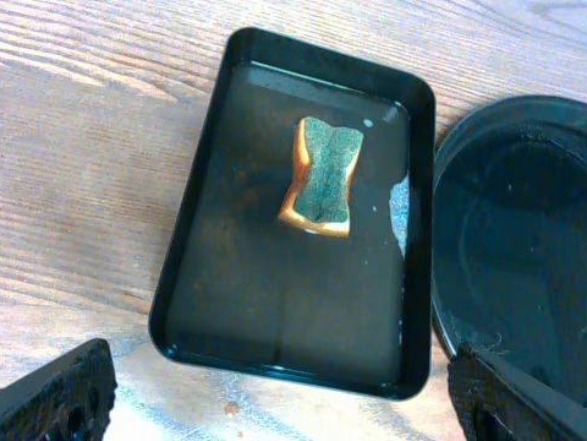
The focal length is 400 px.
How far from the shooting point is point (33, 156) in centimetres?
29.0

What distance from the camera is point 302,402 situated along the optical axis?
27.7 centimetres

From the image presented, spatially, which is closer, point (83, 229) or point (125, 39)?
point (83, 229)

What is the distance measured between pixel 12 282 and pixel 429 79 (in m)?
0.409

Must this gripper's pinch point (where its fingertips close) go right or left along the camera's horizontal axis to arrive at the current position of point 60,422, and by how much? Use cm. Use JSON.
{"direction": "left", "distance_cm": 4.2}

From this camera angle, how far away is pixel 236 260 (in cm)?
29.7

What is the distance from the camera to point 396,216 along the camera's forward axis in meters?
0.342

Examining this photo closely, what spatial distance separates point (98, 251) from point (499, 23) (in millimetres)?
497

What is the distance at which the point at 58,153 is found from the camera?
29.5 centimetres

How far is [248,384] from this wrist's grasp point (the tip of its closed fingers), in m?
0.196

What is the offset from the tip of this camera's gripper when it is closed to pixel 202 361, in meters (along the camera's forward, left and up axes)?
(0.171, 0.058, -0.061)

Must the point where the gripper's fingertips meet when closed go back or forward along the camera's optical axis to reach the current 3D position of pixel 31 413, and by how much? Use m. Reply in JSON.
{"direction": "back", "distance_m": 0.030}

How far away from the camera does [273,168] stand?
331 mm

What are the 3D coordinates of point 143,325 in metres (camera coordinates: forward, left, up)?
(0.269, 0.103, -0.072)

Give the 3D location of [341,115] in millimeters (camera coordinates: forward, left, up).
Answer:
(364, -44, 95)

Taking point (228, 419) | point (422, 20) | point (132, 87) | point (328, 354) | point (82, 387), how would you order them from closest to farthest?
point (82, 387)
point (228, 419)
point (328, 354)
point (132, 87)
point (422, 20)

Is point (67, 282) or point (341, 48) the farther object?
point (341, 48)

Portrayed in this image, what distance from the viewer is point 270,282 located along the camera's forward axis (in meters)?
0.299

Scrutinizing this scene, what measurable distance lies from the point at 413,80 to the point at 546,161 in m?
0.173

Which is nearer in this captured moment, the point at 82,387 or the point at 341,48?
the point at 82,387

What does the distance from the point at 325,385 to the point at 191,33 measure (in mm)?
320

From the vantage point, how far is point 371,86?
369 millimetres

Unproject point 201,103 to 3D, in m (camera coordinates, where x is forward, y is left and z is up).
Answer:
(0.339, 0.079, 0.100)

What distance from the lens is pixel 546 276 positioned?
361 millimetres

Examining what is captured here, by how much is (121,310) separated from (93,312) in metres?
0.018

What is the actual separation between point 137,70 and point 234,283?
201 millimetres

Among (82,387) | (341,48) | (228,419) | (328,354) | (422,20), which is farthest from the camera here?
(422,20)
